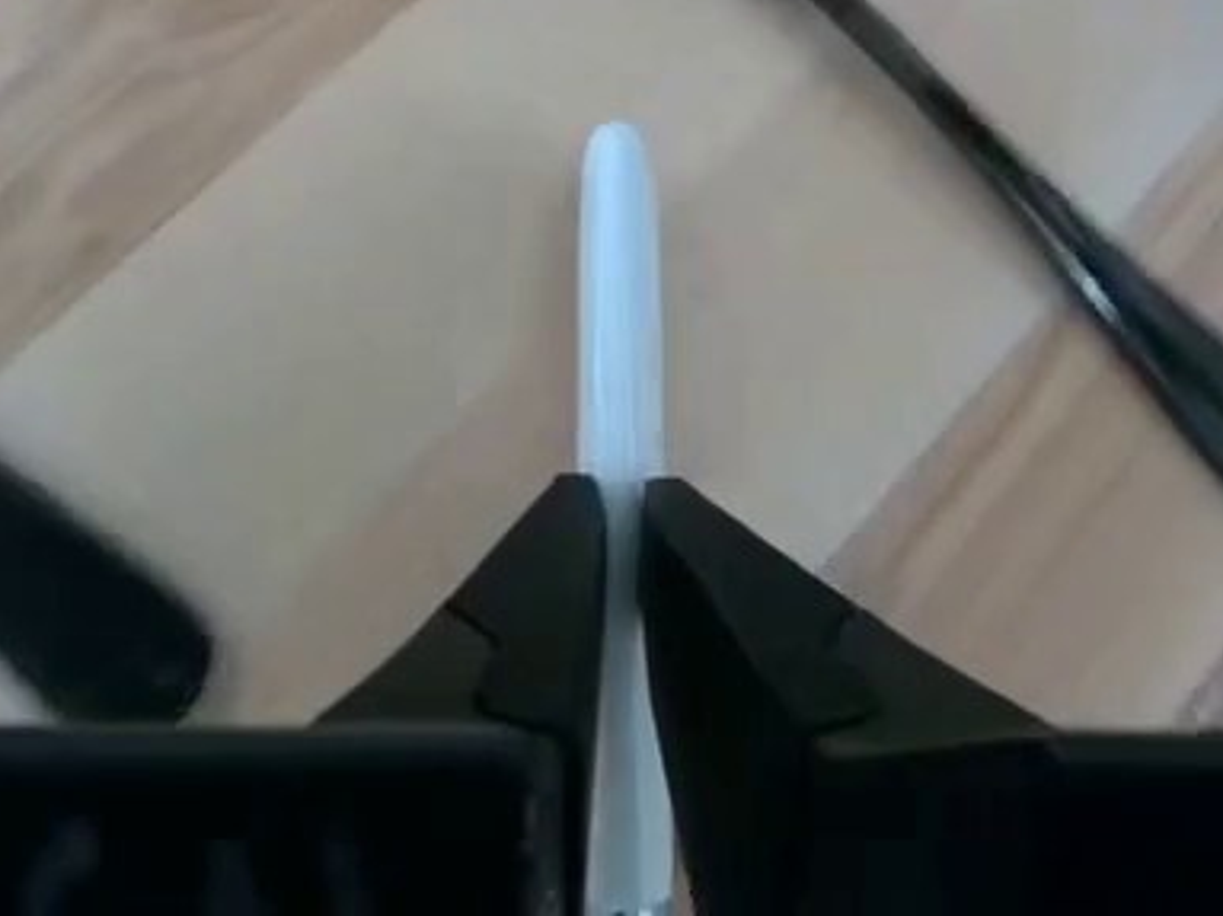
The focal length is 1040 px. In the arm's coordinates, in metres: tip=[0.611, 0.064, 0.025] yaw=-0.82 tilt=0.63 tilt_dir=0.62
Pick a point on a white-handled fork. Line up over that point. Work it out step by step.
White-handled fork: pixel (611, 276)
Spot straight below the gripper: (597, 532)
Gap right in the image: about 0.002 m
Gap up in the image: about 0.030 m
Image right, in the arm's axes = (cos(yaw), sin(yaw)) = (cos(-0.82), sin(-0.82)) = (0.682, -0.731)
Image up, in the arm's axes = (-sin(yaw), cos(yaw)) = (0.731, 0.682)
Move = gap right * image right + gap up * image up = 0.002 * (0.682, -0.731) + 0.030 * (0.731, 0.682) = (0.023, 0.019) m
Target = tip + move = (0.611, 0.064) + (0.023, 0.019) = (0.634, 0.083) m
Length of the move = sqrt(0.023^2 + 0.019^2) = 0.030 m
Lined up before moving (within 0.02 m)? 0.030 >= 0.02, so no
